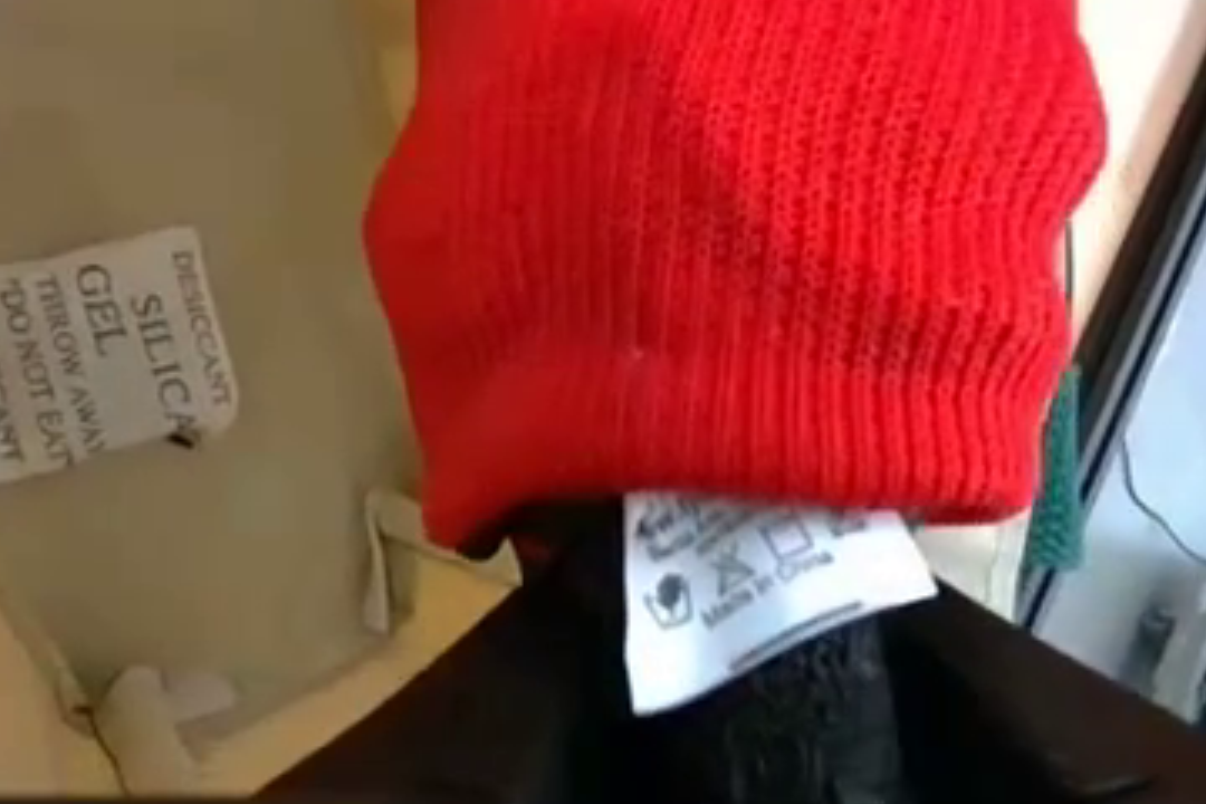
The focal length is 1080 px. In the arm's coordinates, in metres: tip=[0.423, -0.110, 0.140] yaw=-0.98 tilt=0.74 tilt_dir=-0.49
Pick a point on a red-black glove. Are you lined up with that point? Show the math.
Red-black glove: at (742, 118)
Spot straight below the gripper: (245, 467)
Offset right in the picture ≈ -0.018 m (as if seen from straight overhead; perspective puts the point's pixel right of the landing spot)
Offset up in the picture ≈ 0.039 m
Picture right, in the arm's axes = (cos(yaw), sin(yaw)) = (cos(-0.98), sin(-0.98)) = (0.557, -0.830)
Picture up, in the arm's axes = (-sin(yaw), cos(yaw)) = (0.830, 0.557)
Move = offset right * picture right + offset up * picture up = -0.018 * (0.557, -0.830) + 0.039 * (0.830, 0.557) = (0.022, 0.037) m
New position = tip + move = (0.423, -0.110) + (0.022, 0.037) = (0.445, -0.073) m
Length of the move = sqrt(0.022^2 + 0.037^2) = 0.043 m
Lined up (within 0.02 m)? 0.043 >= 0.02, so no
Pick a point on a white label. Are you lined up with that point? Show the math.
White label: at (772, 587)
Spot straight below the gripper: (245, 467)
Offset right in the picture ≈ -0.019 m (as if seen from straight overhead; perspective puts the point's pixel right of the landing spot)
Offset up in the picture ≈ 0.006 m (as if seen from straight overhead; perspective puts the point's pixel below the landing spot)
Picture right, in the arm's axes = (cos(yaw), sin(yaw)) = (cos(-0.98), sin(-0.98)) = (0.557, -0.830)
Picture up, in the arm's axes = (-sin(yaw), cos(yaw)) = (0.830, 0.557)
Move = offset right * picture right + offset up * picture up = -0.019 * (0.557, -0.830) + 0.006 * (0.830, 0.557) = (-0.006, 0.019) m
New position = tip + move = (0.423, -0.110) + (-0.006, 0.019) = (0.417, -0.091) m
Length of the move = sqrt((-0.006)^2 + 0.019^2) = 0.01992 m
Lined up (within 0.02 m)? 0.01992 < 0.02, so yes
